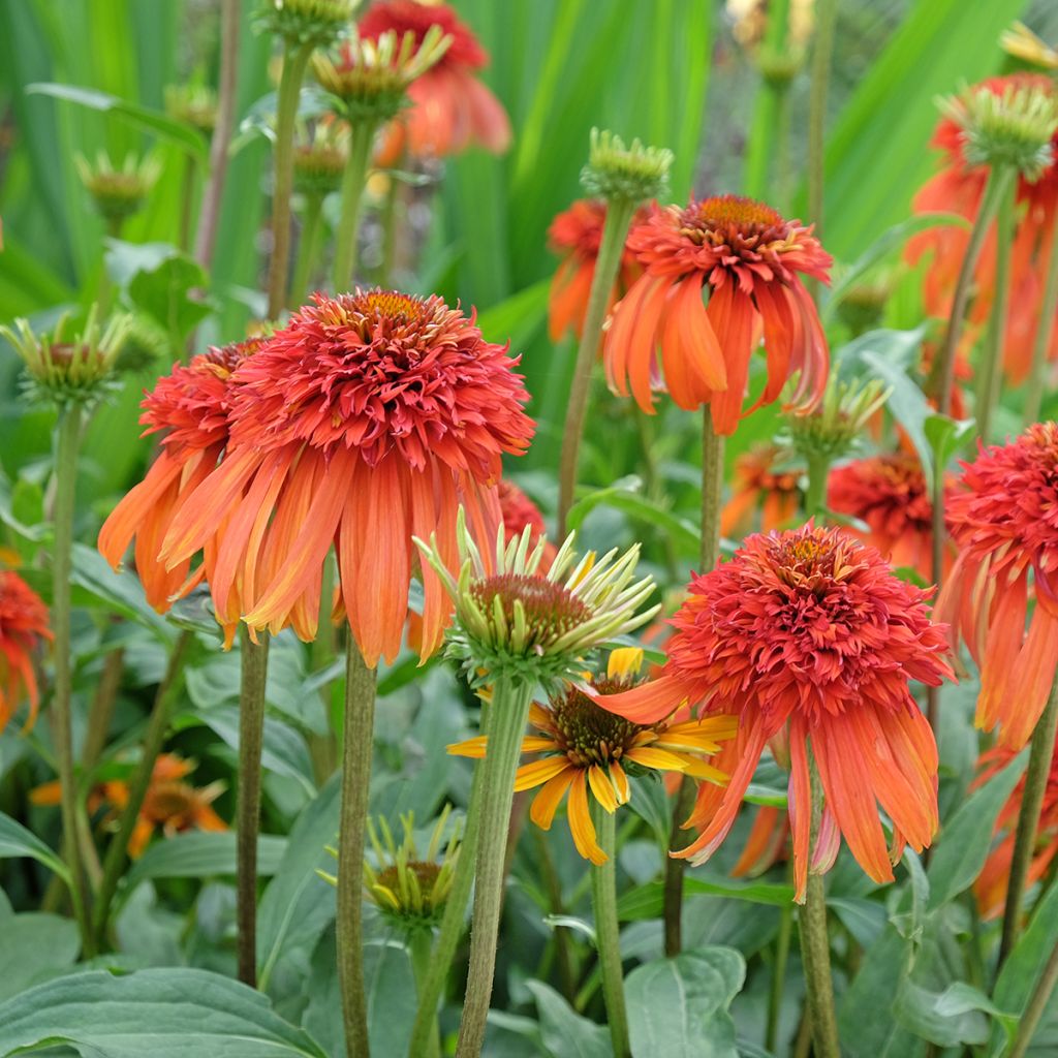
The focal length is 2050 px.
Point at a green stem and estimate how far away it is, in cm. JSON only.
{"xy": [64, 654], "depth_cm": 64.5}
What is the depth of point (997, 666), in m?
0.576
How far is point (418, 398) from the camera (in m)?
0.510
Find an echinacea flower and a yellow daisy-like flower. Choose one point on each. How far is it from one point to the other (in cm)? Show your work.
Echinacea flower: at (353, 465), depth ~ 51.5 cm
Yellow daisy-like flower: at (603, 751), depth ~ 54.7 cm
Gap in the image plane ~ 9.9 cm
Depth gap = 54.7 - 51.5 = 3.2 cm
Straight-line distance = sqrt(gap in the image plane**2 + depth gap**2) = sqrt(9.9**2 + 3.2**2) = 10.4 cm
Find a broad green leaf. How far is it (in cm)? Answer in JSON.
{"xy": [131, 117], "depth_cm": 77.8}
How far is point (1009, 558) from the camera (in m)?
0.573
